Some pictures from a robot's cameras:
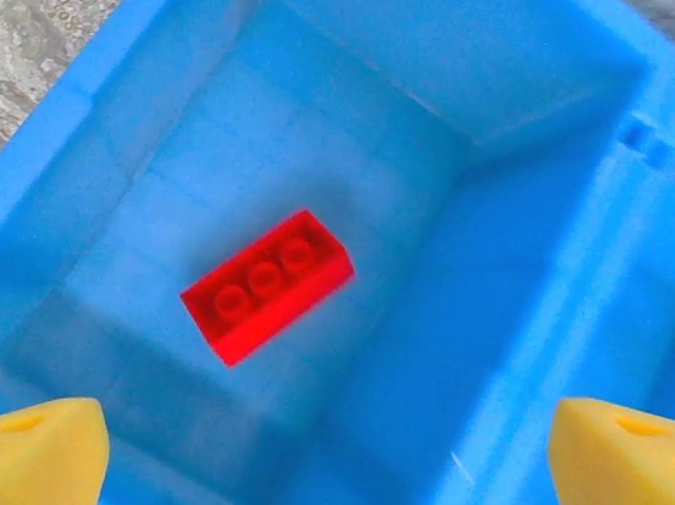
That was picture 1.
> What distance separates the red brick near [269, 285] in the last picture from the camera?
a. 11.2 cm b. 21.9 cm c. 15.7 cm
b
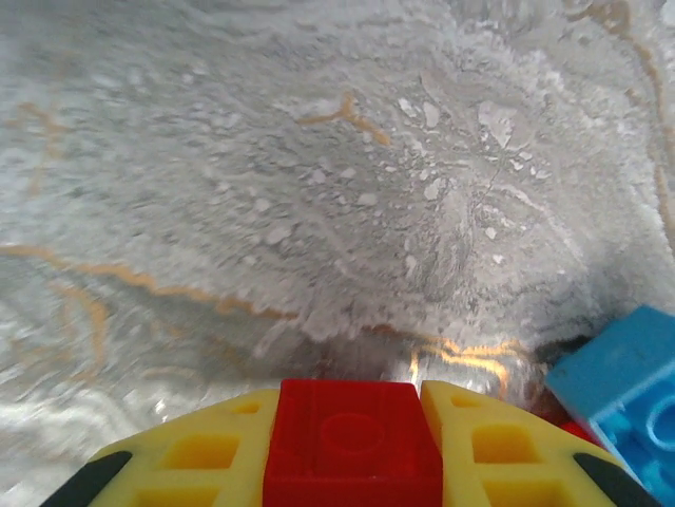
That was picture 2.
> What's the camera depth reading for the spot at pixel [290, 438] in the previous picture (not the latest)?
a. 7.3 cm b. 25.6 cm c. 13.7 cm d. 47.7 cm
b
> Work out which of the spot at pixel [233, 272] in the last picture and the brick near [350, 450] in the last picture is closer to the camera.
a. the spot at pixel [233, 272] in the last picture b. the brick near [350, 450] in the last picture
b
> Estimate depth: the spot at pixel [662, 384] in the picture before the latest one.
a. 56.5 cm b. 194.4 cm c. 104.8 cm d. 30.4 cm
d
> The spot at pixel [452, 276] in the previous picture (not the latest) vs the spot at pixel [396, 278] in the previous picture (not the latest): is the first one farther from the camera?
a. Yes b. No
b
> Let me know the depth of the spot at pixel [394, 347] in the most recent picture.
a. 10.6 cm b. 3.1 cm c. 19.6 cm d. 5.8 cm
a
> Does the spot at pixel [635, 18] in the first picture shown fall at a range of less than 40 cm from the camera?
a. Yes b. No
a
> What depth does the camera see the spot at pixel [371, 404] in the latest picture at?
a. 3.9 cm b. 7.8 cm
b
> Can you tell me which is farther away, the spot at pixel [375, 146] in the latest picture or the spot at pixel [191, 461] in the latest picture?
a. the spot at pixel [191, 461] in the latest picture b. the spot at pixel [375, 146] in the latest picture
b
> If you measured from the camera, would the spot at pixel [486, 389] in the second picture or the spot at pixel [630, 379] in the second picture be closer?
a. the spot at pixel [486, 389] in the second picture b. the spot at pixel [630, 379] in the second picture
b
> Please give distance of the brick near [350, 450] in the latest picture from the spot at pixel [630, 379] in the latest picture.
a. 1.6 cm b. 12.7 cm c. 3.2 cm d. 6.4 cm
d
